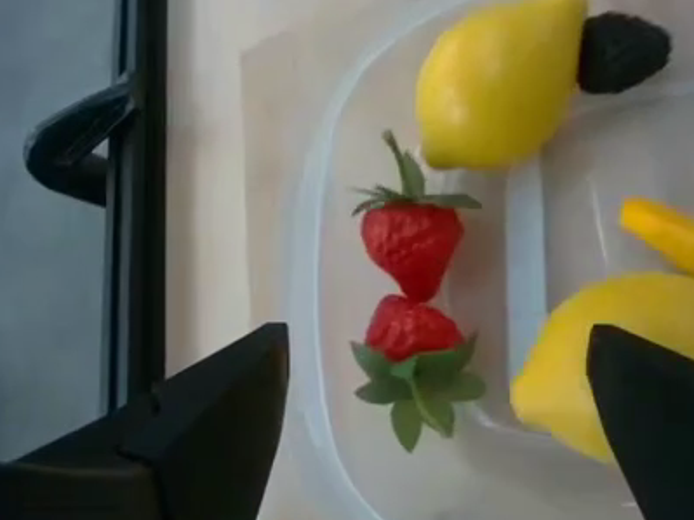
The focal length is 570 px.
Which half of the photo, left or right, would you crop off to keep the dark berry?
1. right
2. left
2.
Scanning this image right to left, as in Arabic, would you reach the dark berry before or after the centre?
1. before
2. after
1.
